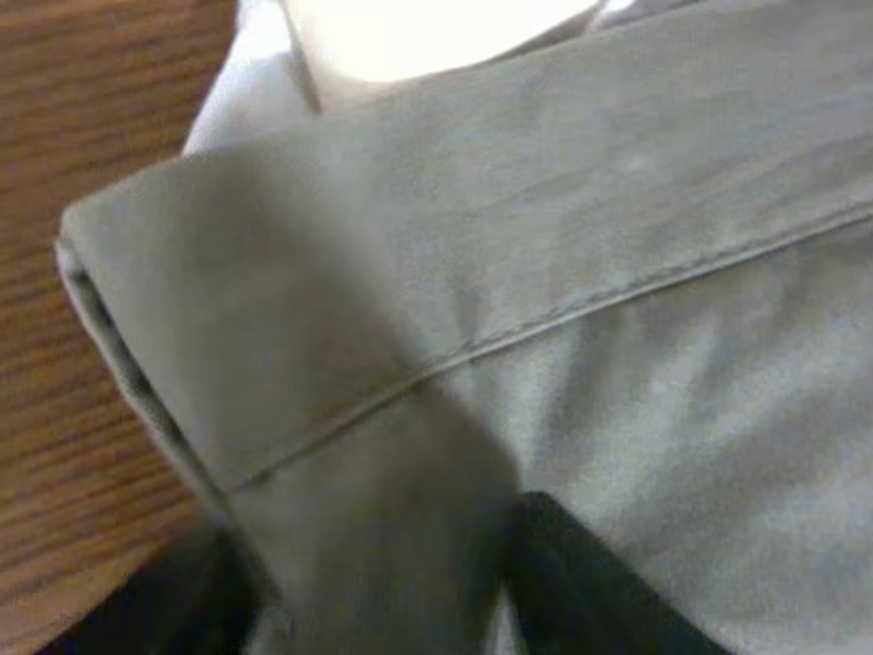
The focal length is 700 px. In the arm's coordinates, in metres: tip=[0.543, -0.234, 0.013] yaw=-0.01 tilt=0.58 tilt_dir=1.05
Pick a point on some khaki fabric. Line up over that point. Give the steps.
Khaki fabric: pixel (647, 276)
Going straight down, the gripper lands at: (381, 525)
Error right in the image ≈ 0.035 m
Error up in the image ≈ 0.034 m
Image right, in the arm's axes = (cos(yaw), sin(yaw)) = (cos(-0.01), sin(-0.01)) = (1.000, -0.010)
Image up, in the arm's axes = (-sin(yaw), cos(yaw)) = (0.010, 1.000)
Move = error right · image right + error up · image up = 0.035 · (1.000, -0.010) + 0.034 · (0.010, 1.000) = (0.035, 0.034) m
Target = tip + move = (0.543, -0.234) + (0.035, 0.034) = (0.578, -0.200) m
Length of the move = √(0.035² + 0.034²) = 0.049 m
Lined up before moving (within 0.02 m)? 0.049 ≥ 0.02, so no
